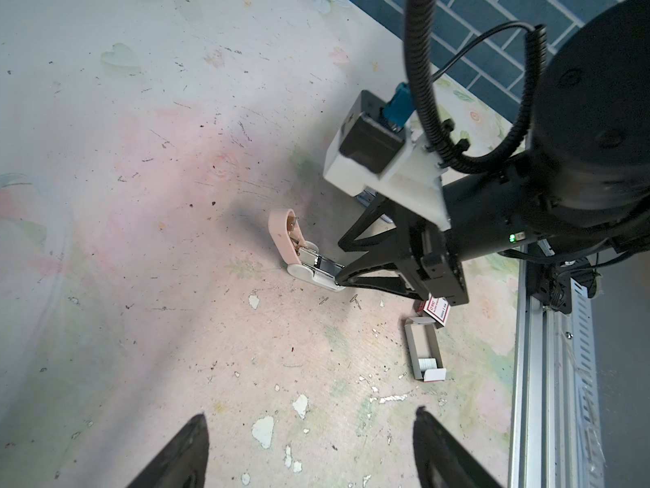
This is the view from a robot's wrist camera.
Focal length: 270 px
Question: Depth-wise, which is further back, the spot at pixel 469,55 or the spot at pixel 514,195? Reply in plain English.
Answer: That's the spot at pixel 469,55.

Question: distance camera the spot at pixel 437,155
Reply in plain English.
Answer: 17.8 centimetres.

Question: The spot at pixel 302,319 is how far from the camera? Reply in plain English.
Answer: About 25.6 centimetres from the camera.

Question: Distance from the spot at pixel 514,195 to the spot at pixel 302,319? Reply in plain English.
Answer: That's roughly 18.4 centimetres.

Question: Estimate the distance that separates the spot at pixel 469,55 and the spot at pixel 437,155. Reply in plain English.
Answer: About 52.3 centimetres, straight-line.

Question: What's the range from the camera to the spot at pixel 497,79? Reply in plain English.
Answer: It's roughly 58.0 centimetres from the lens.

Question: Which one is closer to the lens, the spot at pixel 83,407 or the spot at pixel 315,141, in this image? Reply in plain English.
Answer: That's the spot at pixel 83,407.

